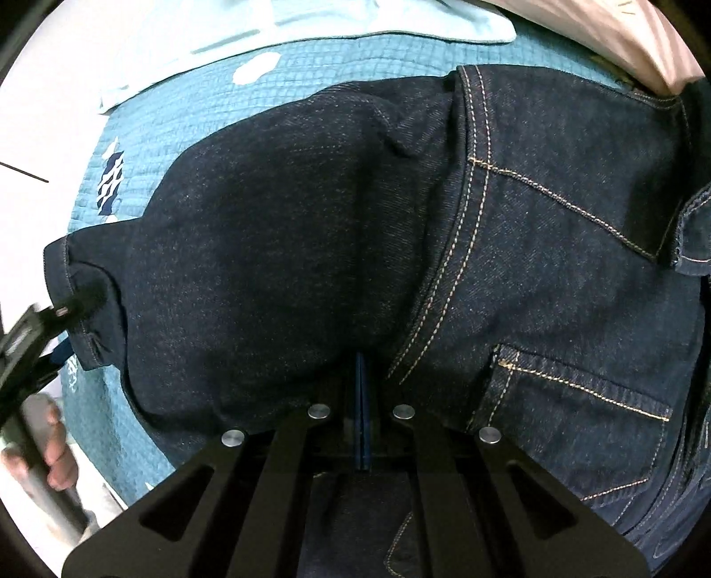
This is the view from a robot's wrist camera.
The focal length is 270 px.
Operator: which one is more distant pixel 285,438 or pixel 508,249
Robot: pixel 508,249
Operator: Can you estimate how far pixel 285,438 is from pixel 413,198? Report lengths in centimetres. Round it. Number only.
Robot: 10
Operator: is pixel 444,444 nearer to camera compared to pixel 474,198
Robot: yes
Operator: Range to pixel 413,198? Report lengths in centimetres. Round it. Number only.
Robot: 11
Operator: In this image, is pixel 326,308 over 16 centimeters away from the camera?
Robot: no
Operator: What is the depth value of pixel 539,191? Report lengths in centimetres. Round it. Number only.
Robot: 10
